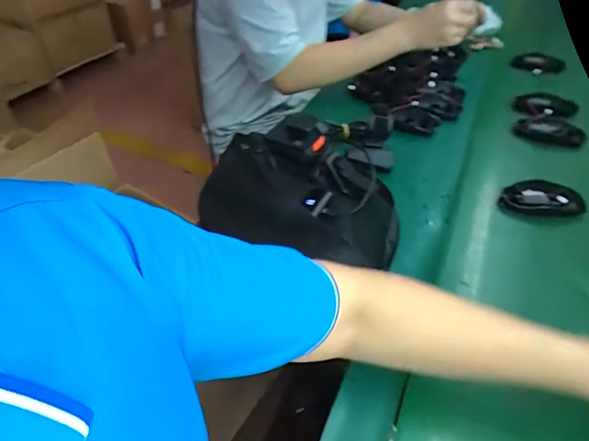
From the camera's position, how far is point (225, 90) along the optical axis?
931 millimetres

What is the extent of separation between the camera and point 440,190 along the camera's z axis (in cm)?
56.5

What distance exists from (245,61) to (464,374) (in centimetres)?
74.7

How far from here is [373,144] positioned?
0.582 m

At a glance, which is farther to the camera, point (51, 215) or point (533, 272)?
point (533, 272)

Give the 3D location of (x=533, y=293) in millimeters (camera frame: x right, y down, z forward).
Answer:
(282, 86, 476)

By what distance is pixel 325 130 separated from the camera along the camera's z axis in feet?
1.981

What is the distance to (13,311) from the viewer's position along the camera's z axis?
0.142 meters

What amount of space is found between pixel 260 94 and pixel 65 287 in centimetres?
81.0

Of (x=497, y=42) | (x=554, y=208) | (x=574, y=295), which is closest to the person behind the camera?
(x=574, y=295)

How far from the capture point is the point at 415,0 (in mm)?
1418

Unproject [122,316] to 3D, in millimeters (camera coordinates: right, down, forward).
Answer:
(-73, 41, 168)

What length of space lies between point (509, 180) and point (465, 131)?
4.99 inches

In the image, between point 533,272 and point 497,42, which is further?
point 497,42

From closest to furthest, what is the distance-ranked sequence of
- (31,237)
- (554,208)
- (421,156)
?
(31,237) → (554,208) → (421,156)

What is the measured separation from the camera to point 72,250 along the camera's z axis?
0.156 m

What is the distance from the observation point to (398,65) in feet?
2.693

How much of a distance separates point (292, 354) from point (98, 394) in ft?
0.433

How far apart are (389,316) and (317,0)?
870mm

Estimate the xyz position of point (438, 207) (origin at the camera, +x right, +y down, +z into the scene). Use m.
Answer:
(0.196, -0.018, 0.544)

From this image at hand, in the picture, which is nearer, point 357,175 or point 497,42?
point 357,175

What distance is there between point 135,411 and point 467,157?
1.942ft

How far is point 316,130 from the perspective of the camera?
0.587m
